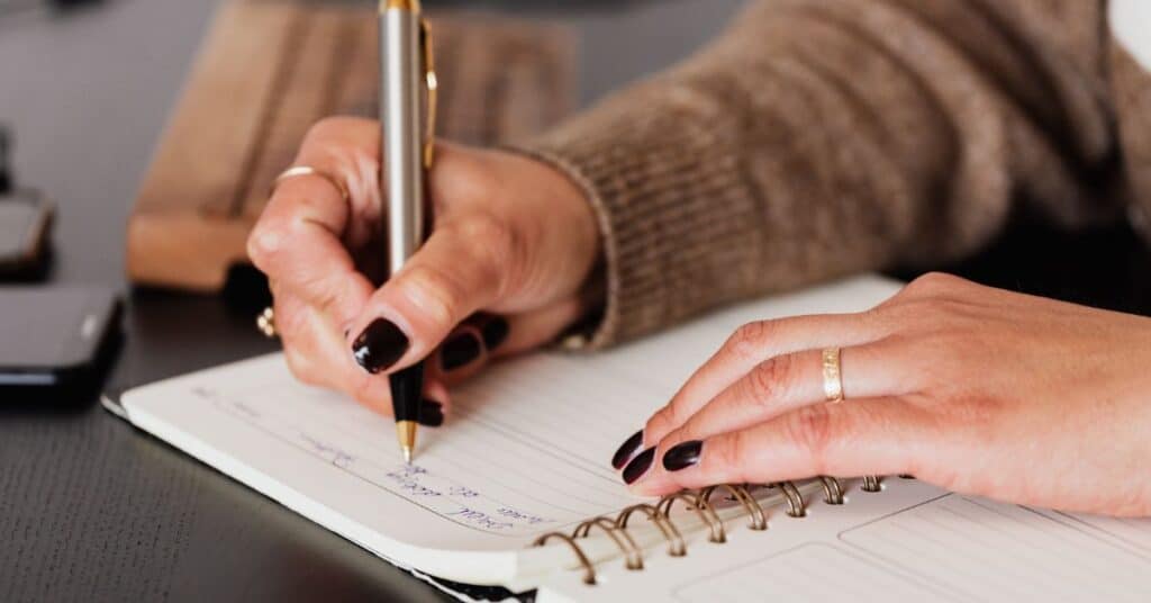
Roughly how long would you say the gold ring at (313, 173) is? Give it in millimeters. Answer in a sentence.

The longest side of the gold ring at (313, 173) is approximately 18 millimetres.

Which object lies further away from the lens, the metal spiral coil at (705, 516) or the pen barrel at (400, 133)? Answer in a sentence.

Measured from the camera, the farther of the metal spiral coil at (705, 516) and the pen barrel at (400, 133) is the pen barrel.

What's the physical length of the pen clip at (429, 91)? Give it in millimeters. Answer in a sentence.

At full length, the pen clip at (429, 91) measures close to 38 millimetres.

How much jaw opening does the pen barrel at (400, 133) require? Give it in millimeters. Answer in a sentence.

In reality, the pen barrel at (400, 133) is 9 millimetres wide.

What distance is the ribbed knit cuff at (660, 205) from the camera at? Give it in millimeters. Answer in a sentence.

The z-distance from the camera to the ribbed knit cuff at (660, 205) is 640 millimetres.

